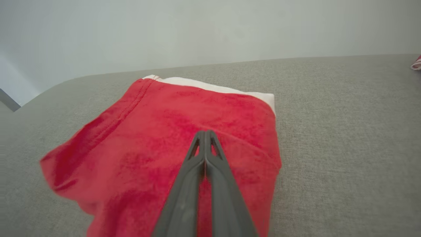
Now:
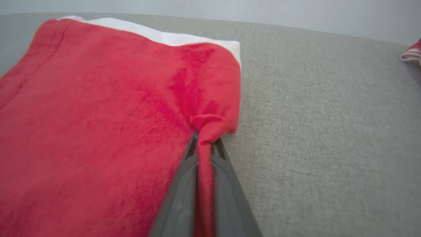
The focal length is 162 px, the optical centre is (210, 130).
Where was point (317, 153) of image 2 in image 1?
[349, 156]
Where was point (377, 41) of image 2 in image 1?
[386, 56]
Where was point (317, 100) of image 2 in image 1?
[341, 115]
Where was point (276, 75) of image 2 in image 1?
[302, 100]
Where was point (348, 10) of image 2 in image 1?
[354, 31]
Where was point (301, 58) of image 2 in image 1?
[320, 83]
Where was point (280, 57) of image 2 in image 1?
[302, 85]
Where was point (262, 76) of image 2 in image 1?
[290, 102]
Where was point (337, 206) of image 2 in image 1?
[373, 193]
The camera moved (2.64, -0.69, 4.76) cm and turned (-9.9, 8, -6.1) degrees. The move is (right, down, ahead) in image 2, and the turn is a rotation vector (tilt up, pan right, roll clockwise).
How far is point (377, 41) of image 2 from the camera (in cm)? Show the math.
In image 1: (386, 56)
Lens distortion: too large to triangulate
Estimated depth: about 22.8 cm
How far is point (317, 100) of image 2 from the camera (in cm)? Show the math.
In image 1: (341, 115)
Lens distortion: small
With the camera's turn undone = (341, 115) rotated by (9.9, -8, 6.1) degrees = (312, 101)
Disparity in x = 312 - 317 = -5 px, too small to triangulate
Estimated depth: about 14.2 cm
